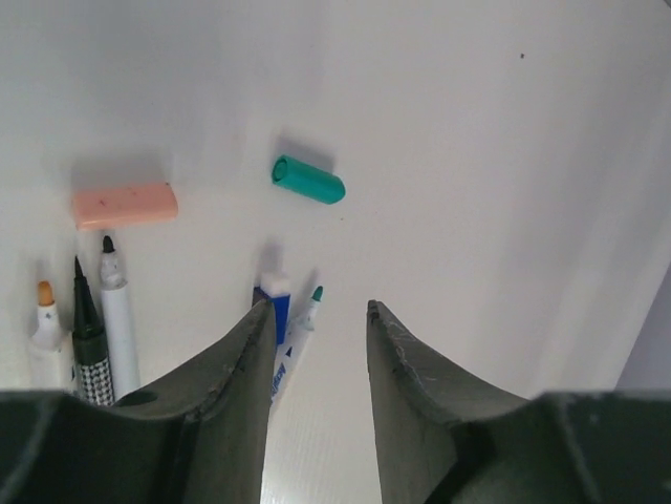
the white teal-tipped pen located at x=296, y=347 to the dark pen located at x=88, y=336 dist (millimetres): 93
nearest to cam (the white teal-tipped pen located at x=296, y=347|the surface at x=540, y=382): white teal-tipped pen located at x=296, y=347
viewer distance to the teal pen cap located at x=308, y=180 (millimetres): 178
proximity winner the surface at x=380, y=390 vs the salmon-pink cap located at x=125, y=205: surface at x=380, y=390
measured depth of the white black-tipped pen located at x=118, y=320 (millimetres): 152
measured depth of the orange-tipped pen located at x=45, y=315 (millimetres): 137
the salmon-pink cap located at x=125, y=205 to the white black-tipped pen located at x=118, y=320 straight line (millimetres): 41
